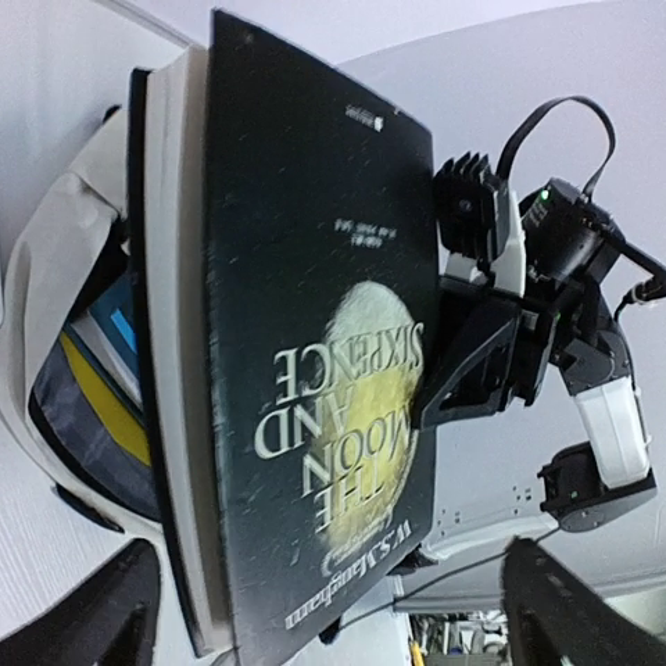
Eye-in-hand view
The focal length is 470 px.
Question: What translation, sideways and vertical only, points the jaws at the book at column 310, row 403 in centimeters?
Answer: 0.9 cm to the left and 0.2 cm up, then it's aligned.

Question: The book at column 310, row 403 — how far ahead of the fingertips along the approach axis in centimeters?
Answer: 6.0 cm from the fingertips.

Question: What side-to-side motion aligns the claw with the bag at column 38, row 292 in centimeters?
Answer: Estimate: 19.1 cm to the left.

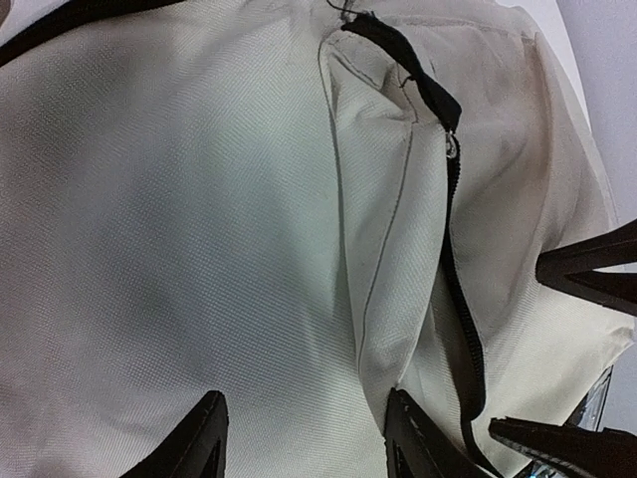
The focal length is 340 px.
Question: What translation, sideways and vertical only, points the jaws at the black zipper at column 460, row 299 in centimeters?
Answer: 5.8 cm to the right and 1.1 cm up, then it's aligned.

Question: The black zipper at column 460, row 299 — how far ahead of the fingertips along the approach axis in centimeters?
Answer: 3.7 cm from the fingertips.

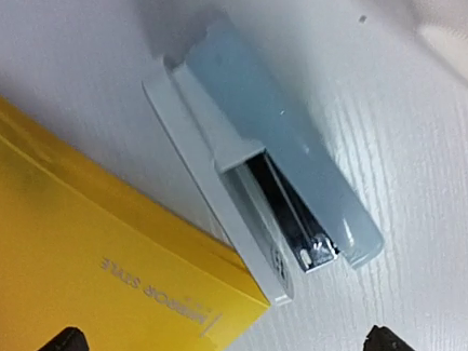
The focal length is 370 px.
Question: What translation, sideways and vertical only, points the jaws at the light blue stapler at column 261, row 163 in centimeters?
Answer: 1.0 cm to the right and 3.4 cm up, then it's aligned.

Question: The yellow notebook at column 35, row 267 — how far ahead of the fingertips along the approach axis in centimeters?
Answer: 6.3 cm from the fingertips.

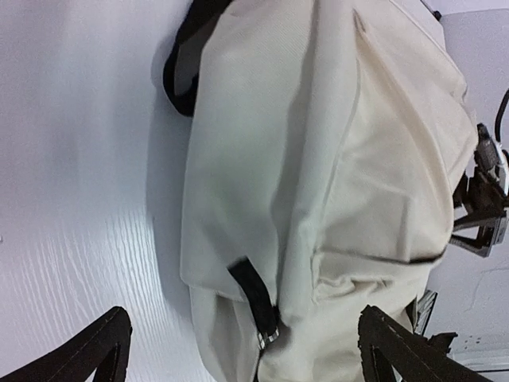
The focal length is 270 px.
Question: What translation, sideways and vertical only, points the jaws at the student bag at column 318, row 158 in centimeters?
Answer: 3.2 cm to the right and 4.6 cm up, then it's aligned.

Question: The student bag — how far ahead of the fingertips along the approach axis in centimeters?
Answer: 5.4 cm from the fingertips.

